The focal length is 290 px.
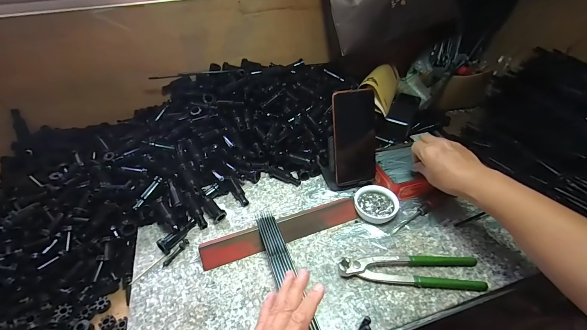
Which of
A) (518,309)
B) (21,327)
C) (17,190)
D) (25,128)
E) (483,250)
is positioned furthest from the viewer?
(518,309)

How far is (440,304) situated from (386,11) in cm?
56.8

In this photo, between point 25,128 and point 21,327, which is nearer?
point 21,327

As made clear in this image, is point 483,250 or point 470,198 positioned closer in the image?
point 470,198

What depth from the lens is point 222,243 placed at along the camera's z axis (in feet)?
1.450

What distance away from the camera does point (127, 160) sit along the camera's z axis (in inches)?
20.48

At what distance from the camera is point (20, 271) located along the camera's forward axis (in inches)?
15.51

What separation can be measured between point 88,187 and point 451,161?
22.69 inches

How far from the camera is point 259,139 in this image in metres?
0.591

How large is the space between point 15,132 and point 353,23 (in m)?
0.774

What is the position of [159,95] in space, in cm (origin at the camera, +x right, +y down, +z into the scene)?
(-32.7, -16.9, 69.9)

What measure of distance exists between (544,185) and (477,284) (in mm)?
276

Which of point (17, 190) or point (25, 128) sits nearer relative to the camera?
point (17, 190)

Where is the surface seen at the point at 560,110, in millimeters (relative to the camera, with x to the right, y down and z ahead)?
(561, -114, 603)

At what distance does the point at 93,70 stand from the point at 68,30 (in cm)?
9.1

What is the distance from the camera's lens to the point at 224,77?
0.664 m

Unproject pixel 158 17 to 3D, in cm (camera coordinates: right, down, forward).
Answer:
(-27.9, -30.6, 59.4)

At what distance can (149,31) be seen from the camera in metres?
0.607

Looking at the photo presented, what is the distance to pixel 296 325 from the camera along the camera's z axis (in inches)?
10.77

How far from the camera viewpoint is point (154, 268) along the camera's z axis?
1.430ft

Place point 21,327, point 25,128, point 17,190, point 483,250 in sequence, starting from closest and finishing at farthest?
point 21,327, point 483,250, point 17,190, point 25,128

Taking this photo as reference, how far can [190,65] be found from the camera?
0.669m

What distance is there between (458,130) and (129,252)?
735 millimetres
